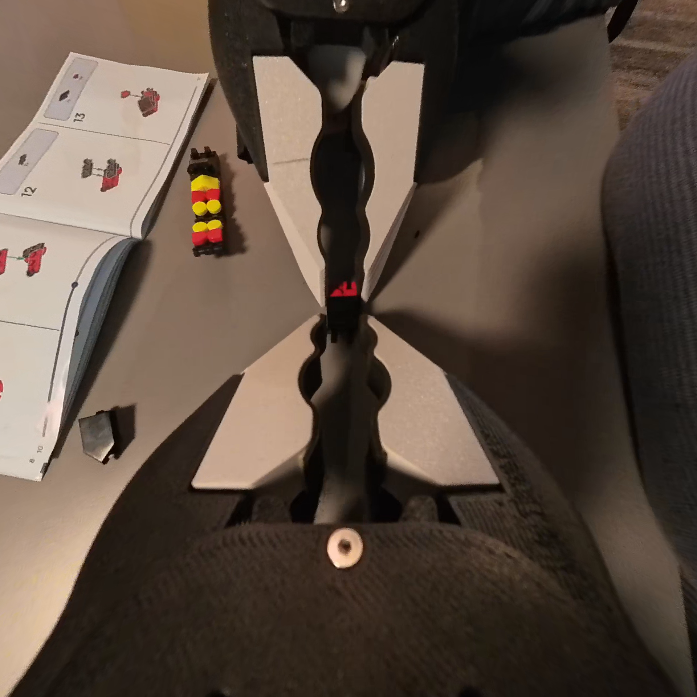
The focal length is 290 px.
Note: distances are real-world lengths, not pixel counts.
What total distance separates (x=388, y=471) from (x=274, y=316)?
4.59 inches

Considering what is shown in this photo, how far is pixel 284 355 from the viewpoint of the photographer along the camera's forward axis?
10.4cm

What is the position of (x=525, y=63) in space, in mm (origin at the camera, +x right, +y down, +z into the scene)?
(135, -217, 222)

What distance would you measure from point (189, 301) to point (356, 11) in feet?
0.477

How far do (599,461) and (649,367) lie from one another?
0.172 ft

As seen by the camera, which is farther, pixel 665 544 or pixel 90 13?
pixel 90 13

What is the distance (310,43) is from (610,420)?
22.0 cm

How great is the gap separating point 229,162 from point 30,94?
0.495 ft

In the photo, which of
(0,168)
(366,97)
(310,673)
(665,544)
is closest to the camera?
(310,673)

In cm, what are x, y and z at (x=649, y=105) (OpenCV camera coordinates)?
(17.2, -13.8, 16.7)

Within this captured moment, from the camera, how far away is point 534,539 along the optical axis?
2.17 inches

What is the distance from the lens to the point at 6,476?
0.139m

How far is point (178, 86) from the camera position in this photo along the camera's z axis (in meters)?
0.204

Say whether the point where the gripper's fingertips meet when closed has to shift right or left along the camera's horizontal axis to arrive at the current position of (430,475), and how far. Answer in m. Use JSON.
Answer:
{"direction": "right", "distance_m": 0.018}

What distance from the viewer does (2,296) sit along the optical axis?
0.145 meters

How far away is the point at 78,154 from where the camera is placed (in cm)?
18.7

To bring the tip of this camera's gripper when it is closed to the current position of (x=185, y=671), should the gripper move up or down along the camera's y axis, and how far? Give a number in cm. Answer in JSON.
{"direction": "down", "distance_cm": 5.7}

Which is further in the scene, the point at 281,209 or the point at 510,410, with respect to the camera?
the point at 510,410

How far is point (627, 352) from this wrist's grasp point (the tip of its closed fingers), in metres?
0.149

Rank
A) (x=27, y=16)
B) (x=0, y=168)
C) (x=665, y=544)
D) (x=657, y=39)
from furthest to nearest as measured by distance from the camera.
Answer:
(x=657, y=39)
(x=27, y=16)
(x=0, y=168)
(x=665, y=544)

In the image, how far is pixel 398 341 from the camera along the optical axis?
112 millimetres

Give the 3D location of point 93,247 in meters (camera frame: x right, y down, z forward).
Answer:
(-0.134, -0.053, 0.154)

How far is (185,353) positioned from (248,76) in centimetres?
12.6

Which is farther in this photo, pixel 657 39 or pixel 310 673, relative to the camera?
pixel 657 39

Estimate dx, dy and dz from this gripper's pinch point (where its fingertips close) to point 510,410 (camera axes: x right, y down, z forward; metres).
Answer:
(0.085, 0.048, 0.003)

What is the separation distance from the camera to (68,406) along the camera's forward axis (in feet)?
0.478

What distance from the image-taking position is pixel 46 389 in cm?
14.1
